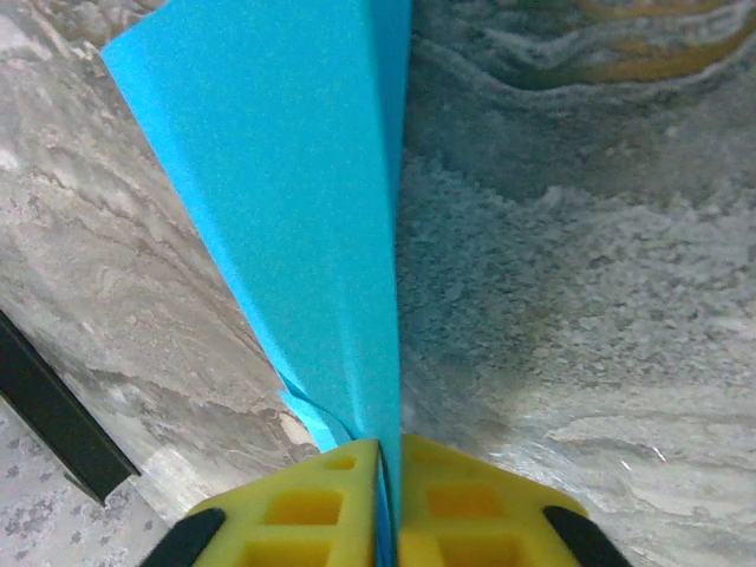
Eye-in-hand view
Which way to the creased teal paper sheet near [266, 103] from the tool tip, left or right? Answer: left
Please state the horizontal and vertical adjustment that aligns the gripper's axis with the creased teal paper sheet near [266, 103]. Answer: left: 2.3 cm, up: 6.5 cm
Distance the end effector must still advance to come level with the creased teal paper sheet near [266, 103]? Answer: approximately 2.8 cm
